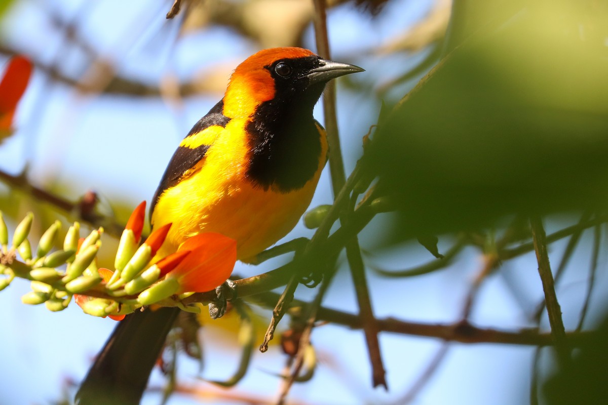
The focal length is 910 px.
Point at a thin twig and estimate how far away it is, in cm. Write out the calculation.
Position in the image: (549, 291)
Endpoints: (534, 215), (565, 366)
Size in pixels = sqrt((565 - 534)^2 + (366 - 215)^2) = 154 px
Real size: about 6.0 cm
Depth = focal length * real size / size in pixels = 910 * 6.0 / 154 = 35.5 cm
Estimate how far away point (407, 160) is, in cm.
28.9
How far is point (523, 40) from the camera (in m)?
0.296
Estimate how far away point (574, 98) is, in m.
0.283
